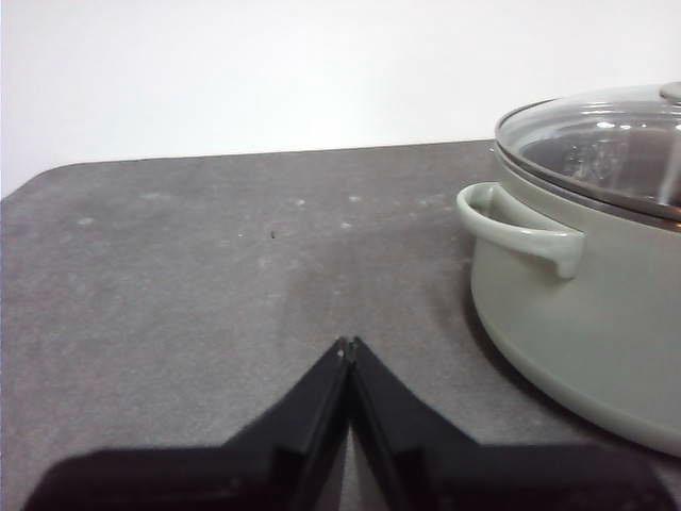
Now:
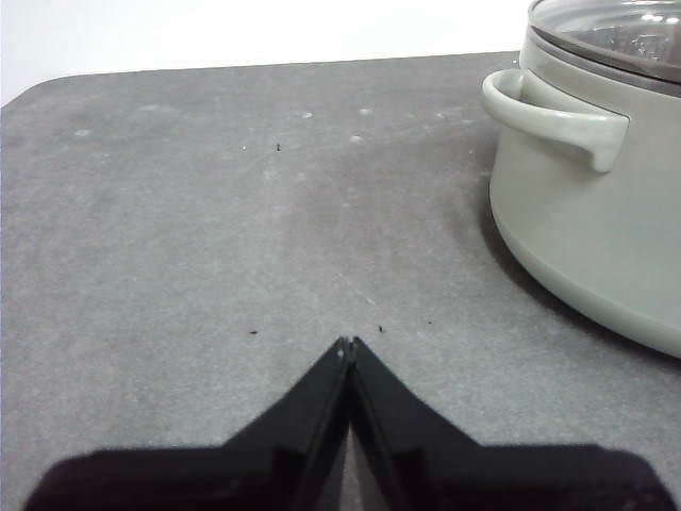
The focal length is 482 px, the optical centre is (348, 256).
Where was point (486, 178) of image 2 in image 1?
[468, 266]
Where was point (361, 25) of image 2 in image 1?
[349, 117]
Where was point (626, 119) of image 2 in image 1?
[582, 234]
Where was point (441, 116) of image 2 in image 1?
[425, 203]
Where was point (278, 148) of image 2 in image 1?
[272, 235]
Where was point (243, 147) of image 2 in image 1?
[239, 235]
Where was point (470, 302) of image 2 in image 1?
[457, 392]
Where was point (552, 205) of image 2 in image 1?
[526, 304]
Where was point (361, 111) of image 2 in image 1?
[350, 198]
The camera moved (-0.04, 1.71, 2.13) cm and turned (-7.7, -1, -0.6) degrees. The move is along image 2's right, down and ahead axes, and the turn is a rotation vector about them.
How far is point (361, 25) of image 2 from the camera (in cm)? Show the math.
Same point in image 1: (349, 117)
Lens distortion: small
With the camera's turn undone = (349, 117) rotated by (7.7, 1, 0.6) degrees = (360, 44)
Shift in y = 44 − 25 = 19 px
Pixels from centre = 44 − 256 = -212 px
Depth = (focal length × move down − pixels from centre × move ahead) / shift = (482 × 1.71 − (-212) × 2.13) / 19 = (824.22 − (-451.56)) / 19 = 1275.78 / 19 = 67.1 cm
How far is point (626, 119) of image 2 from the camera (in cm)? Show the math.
Same point in image 1: (582, 234)
Lens distortion: small
With the camera's turn undone = (582, 234) rotated by (7.7, 1, 0.6) degrees = (597, 170)
Shift in y = 170 − 119 = 51 px
Pixels from centre = 170 − 256 = -86 px
Depth = (focal length × move down − pixels from centre × move ahead) / shift = (482 × 1.71 − (-86) × 2.13) / 51 = (824.22 − (-183.18)) / 51 = 1007.4 / 51 = 19.8 cm
